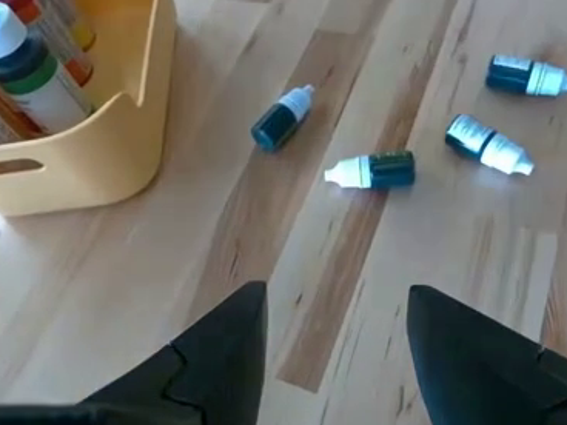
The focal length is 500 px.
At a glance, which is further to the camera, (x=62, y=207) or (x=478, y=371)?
(x=62, y=207)

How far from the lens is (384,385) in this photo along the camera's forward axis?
23.1cm

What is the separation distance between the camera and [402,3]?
35.2 cm

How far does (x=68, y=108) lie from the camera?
30.9cm

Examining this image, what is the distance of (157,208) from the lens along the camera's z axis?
0.305 m

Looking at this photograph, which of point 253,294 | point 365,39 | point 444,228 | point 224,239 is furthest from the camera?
point 365,39

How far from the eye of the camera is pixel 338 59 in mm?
338

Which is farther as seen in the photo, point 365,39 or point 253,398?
point 365,39

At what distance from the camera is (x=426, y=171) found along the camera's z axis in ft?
0.929

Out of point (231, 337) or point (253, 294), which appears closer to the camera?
point (231, 337)

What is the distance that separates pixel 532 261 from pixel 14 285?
11.35 inches

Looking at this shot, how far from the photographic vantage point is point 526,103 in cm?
29.2

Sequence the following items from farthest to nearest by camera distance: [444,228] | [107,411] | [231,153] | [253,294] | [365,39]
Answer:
[365,39] > [231,153] > [444,228] > [253,294] > [107,411]

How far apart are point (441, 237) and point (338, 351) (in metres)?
0.081

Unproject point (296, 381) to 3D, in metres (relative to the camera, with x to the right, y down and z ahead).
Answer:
(0.006, 0.082, 0.240)

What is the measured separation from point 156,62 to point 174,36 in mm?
69

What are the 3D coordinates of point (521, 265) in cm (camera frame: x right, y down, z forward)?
(12.0, 2.7, 24.6)

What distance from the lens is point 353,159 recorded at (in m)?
0.279

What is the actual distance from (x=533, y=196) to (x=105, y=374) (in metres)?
0.245

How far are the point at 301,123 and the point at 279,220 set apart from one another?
0.070m

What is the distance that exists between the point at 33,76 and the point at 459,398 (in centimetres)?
28.3

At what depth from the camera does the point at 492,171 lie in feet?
0.902

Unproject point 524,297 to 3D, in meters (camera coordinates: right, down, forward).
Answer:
(0.118, 0.042, 0.238)
